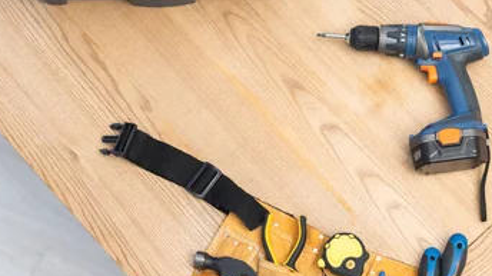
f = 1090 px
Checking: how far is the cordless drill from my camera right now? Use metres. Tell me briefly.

Roughly 1.70m from the viewpoint.

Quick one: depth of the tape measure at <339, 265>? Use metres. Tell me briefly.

Roughly 1.63m.

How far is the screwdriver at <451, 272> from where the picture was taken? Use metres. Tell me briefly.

Around 1.65m.

